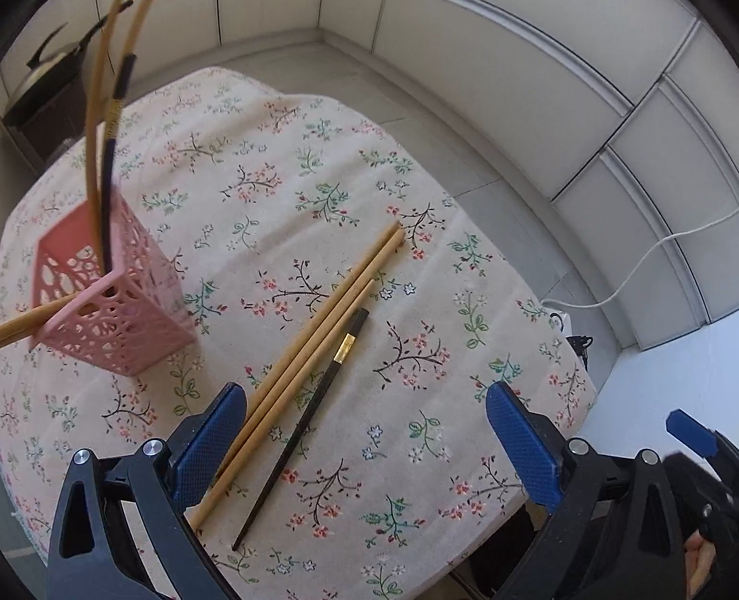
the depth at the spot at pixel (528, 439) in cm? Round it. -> 7 centimetres or so.
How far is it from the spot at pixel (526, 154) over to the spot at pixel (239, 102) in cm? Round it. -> Around 59 centimetres, point to point.
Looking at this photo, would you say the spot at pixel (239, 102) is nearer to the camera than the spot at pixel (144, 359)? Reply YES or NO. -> NO
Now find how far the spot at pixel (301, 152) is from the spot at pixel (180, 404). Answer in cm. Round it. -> Close to 24 centimetres.
